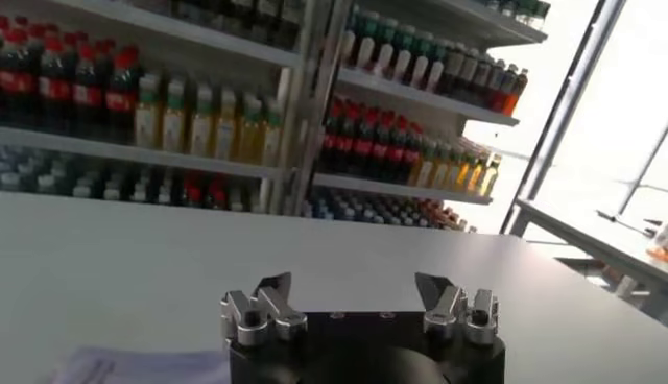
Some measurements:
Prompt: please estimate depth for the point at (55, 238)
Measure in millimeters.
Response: 410 mm.

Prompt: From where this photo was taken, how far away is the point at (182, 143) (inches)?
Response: 39.7 in.

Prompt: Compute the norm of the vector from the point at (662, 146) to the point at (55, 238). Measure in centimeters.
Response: 402.0 cm.

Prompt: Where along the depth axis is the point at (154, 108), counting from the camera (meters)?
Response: 0.950 m.

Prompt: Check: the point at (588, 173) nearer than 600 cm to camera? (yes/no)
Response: Yes.

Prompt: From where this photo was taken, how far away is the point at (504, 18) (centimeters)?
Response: 125.9 cm.

